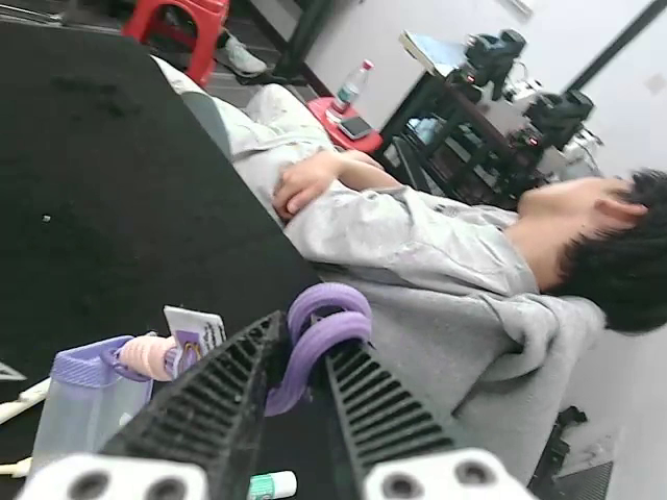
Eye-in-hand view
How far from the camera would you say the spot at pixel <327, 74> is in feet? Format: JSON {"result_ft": 9.7}
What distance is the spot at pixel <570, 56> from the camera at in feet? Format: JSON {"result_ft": 7.1}
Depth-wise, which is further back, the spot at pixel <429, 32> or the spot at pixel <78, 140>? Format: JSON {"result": "spot at pixel <429, 32>"}
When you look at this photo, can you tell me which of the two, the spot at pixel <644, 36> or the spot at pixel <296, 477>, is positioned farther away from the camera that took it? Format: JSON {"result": "spot at pixel <644, 36>"}
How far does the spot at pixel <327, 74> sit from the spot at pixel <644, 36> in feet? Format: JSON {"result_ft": 5.5}
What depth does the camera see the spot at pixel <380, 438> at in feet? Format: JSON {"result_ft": 0.3}
